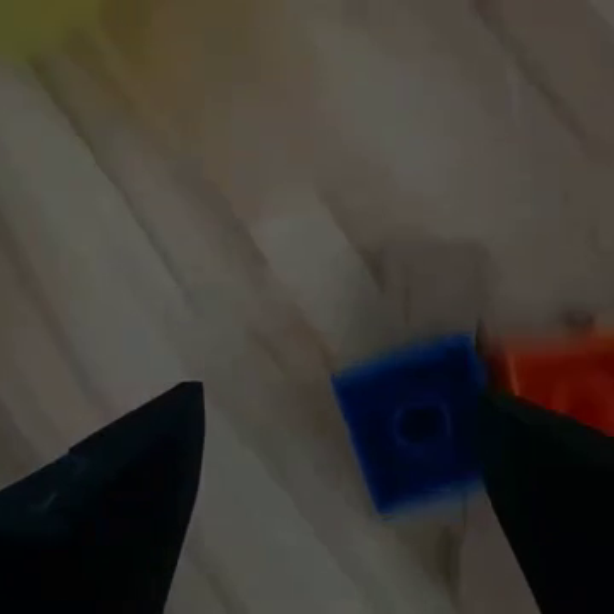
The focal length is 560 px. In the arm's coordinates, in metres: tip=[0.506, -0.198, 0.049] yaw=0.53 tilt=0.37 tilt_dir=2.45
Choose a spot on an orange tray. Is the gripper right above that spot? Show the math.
Orange tray: at (587, 376)
Going straight down, the gripper lands at: (349, 392)
Error right in the picture ≈ 0.050 m
Error up in the picture ≈ 0.004 m
Picture right, in the arm's axes = (cos(yaw), sin(yaw)) = (cos(0.53), sin(0.53)) = (0.863, 0.506)
Picture up, in the arm's axes = (-sin(yaw), cos(yaw)) = (-0.506, 0.863)
Move = error right × picture right + error up × picture up = 0.050 × (0.863, 0.506) + 0.004 × (-0.506, 0.863) = (0.041, 0.029) m
Target = tip + move = (0.506, -0.198) + (0.041, 0.029) = (0.547, -0.169) m
Length of the move = √(0.041² + 0.029²) = 0.050 m
Lined up (within 0.02 m)? 0.050 ≥ 0.02, so no
